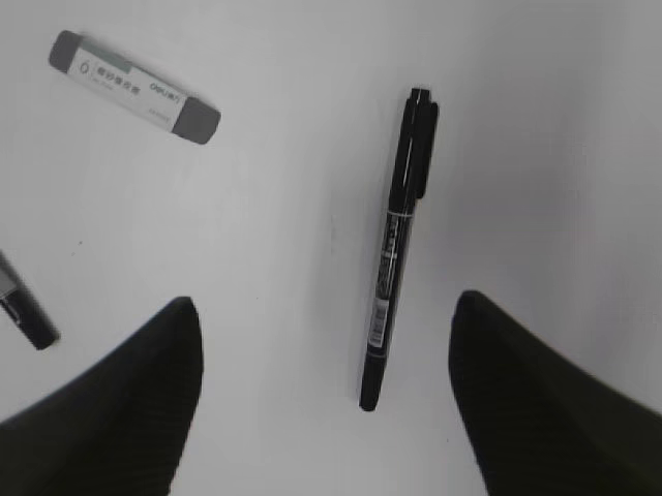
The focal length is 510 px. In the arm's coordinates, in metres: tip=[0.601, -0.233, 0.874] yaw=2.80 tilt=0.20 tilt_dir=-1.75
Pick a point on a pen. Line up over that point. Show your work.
Pen: pixel (408, 186)
Spot straight below the gripper: (331, 238)
Offset right in the image ≈ 0.031 m
Offset up in the image ≈ 0.024 m
Image right, in the arm's axes = (cos(yaw), sin(yaw)) = (cos(2.80), sin(2.80)) = (-0.942, 0.335)
Image up, in the arm's axes = (-sin(yaw), cos(yaw)) = (-0.335, -0.942)
Move = offset right × image right + offset up × image up = 0.031 × (-0.942, 0.335) + 0.024 × (-0.335, -0.942) = (-0.037, -0.012) m
Goal = tip + move = (0.601, -0.233) + (-0.037, -0.012) = (0.564, -0.245) m
Distance to move = √((-0.037)² + (-0.012)²) = 0.039 m
Lined up before the move (within 0.02 m)? 0.039 ≥ 0.02, so no
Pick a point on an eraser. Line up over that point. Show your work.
Eraser: pixel (99, 69)
Spot straight below the gripper: (331, 238)
Offset right in the image ≈ -0.085 m
Offset up in the image ≈ 0.067 m
Image right, in the arm's axes = (cos(yaw), sin(yaw)) = (cos(2.80), sin(2.80)) = (-0.942, 0.335)
Image up, in the arm's axes = (-sin(yaw), cos(yaw)) = (-0.335, -0.942)
Move = offset right × image right + offset up × image up = -0.085 × (-0.942, 0.335) + 0.067 × (-0.335, -0.942) = (0.058, -0.092) m
Goal = tip + move = (0.601, -0.233) + (0.058, -0.092) = (0.659, -0.325) m
Distance to move = √(0.058² + (-0.092)²) = 0.109 m
Lined up before the move (within 0.02 m)? 0.109 ≥ 0.02, so no
